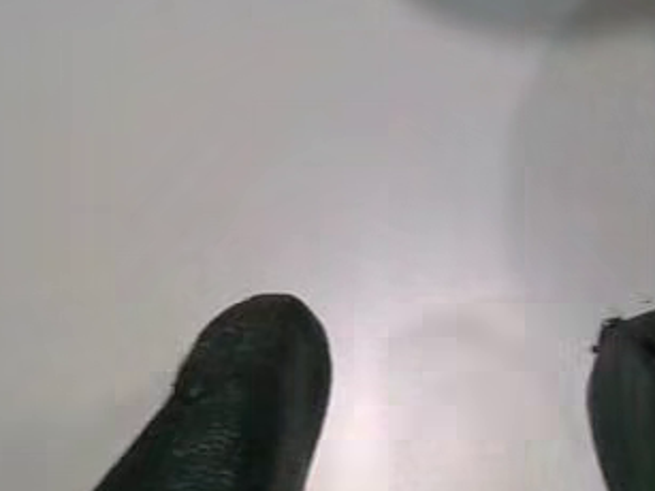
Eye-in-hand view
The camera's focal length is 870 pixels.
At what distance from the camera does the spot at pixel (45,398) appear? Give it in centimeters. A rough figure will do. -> 15
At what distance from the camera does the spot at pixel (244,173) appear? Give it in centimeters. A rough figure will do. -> 17
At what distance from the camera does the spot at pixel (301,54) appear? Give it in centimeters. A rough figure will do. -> 19
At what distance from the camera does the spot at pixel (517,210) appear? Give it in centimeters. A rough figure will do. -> 15
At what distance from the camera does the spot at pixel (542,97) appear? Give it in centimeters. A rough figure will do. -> 17
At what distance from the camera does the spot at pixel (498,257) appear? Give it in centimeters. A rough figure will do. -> 15
